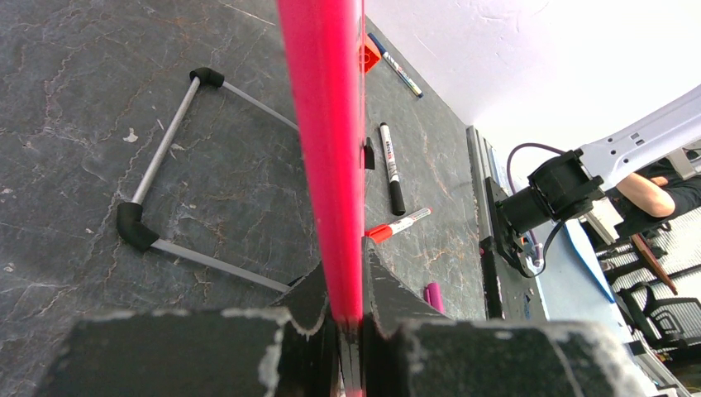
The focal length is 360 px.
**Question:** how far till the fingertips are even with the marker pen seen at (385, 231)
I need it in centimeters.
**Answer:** 10.3 cm.

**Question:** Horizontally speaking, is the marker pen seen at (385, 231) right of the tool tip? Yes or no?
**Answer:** Yes.

